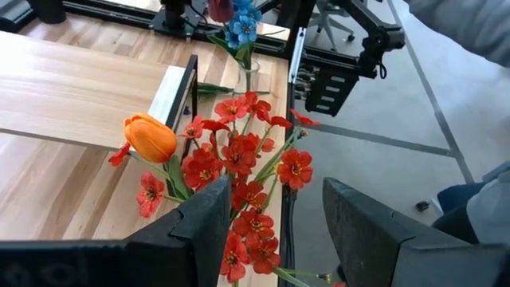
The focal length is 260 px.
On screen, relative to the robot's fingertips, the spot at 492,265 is lower.
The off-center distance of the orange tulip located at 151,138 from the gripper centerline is 92 mm left.
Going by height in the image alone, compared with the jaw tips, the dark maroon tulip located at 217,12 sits higher.
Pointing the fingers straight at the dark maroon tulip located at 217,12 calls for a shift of 69 mm left and 110 mm up.
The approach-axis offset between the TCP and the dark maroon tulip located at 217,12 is 320 mm.
